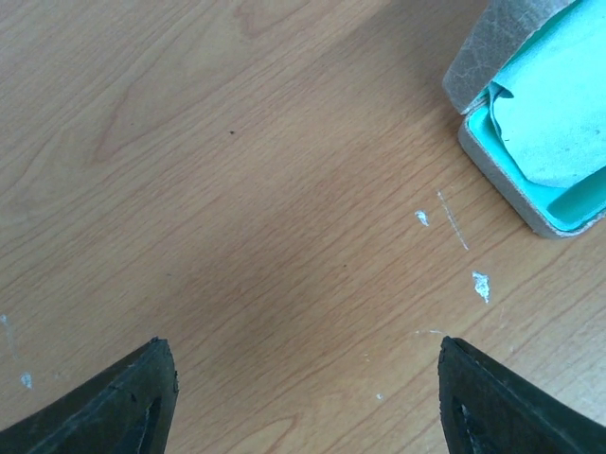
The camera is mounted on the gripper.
The camera depth at pixel (252, 140) is 7.4 inches.
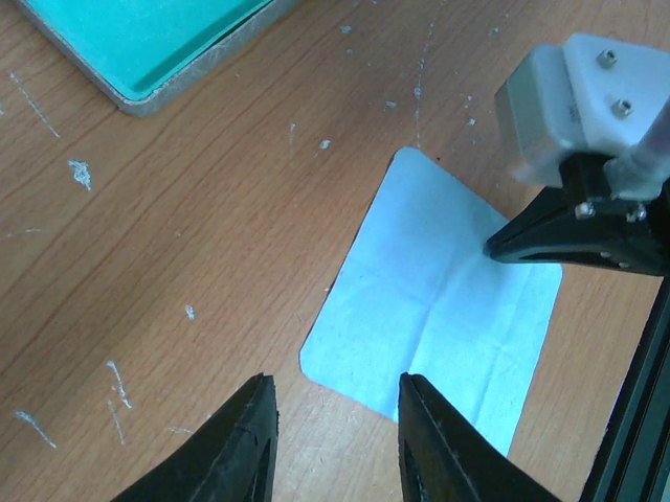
The camera depth at pixel (336, 292) is 7.9 inches.
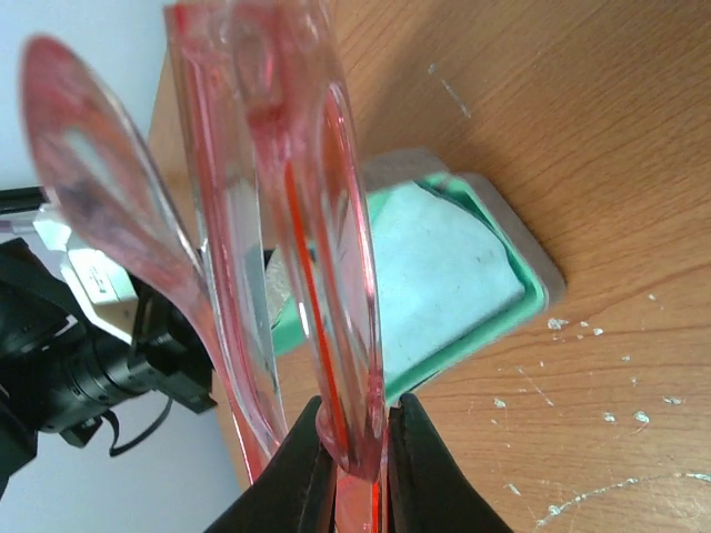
The camera depth at pixel (447, 43) is 7.4 inches.
